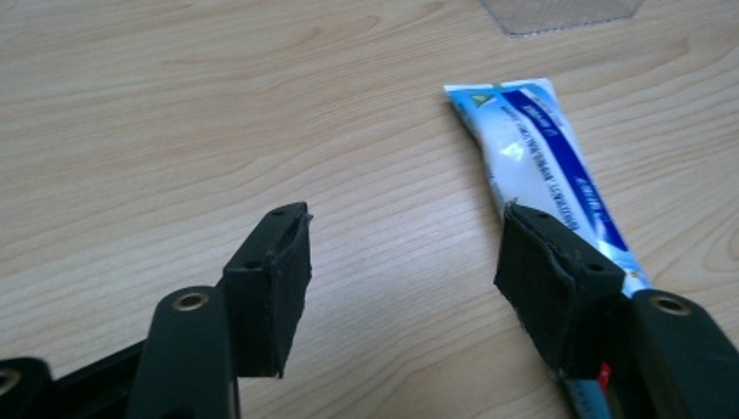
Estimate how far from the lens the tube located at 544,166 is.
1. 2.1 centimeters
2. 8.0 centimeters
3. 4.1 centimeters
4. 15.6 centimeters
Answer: 4
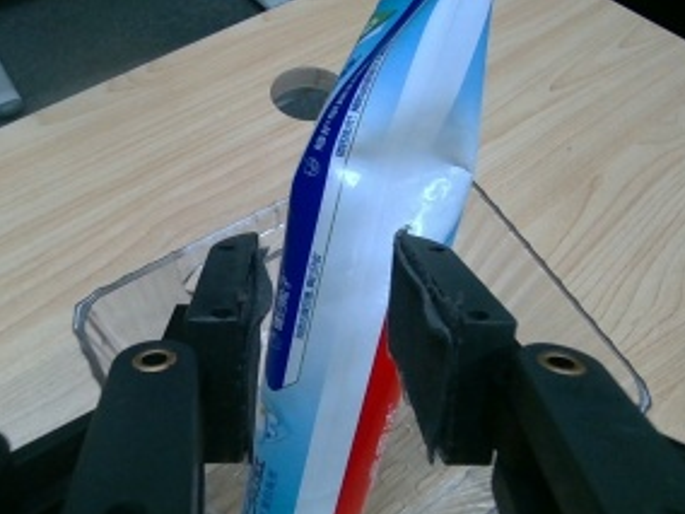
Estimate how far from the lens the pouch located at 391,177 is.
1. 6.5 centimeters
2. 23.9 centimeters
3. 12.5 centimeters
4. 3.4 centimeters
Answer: 3
